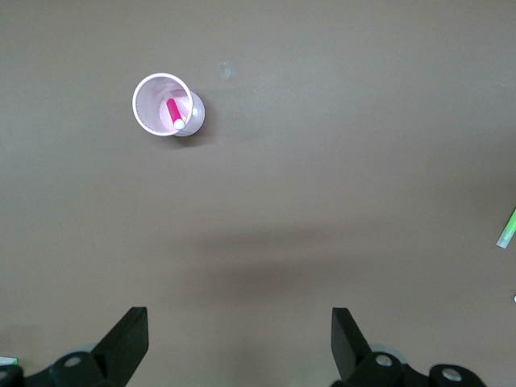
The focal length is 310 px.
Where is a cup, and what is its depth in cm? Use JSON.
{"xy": [158, 88], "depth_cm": 50.4}
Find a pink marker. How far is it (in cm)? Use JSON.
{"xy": [178, 121], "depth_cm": 44.7}
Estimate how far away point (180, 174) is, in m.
0.570
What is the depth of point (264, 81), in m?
0.540
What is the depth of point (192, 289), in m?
0.601
